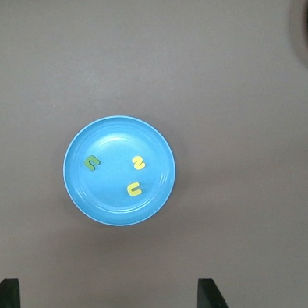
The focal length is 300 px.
The separation between the fingertips and the blue plate near (111, 206) measures 0.396 meters.
